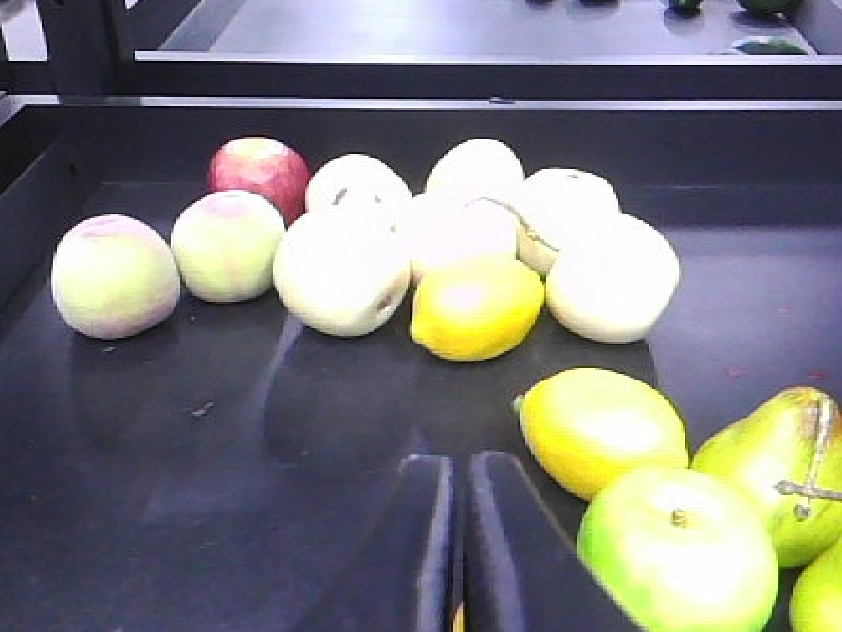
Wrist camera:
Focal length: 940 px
[request] Consider the green apple. Is the lemon to its right or its left in the image?
[reply] Left.
[request] Camera-relative depth: does the lemon move closer or farther to get to the green apple?
[reply] Closer.
[request] As the frame is displayed, does the lemon sit down or up from the green apple?
[reply] Up.
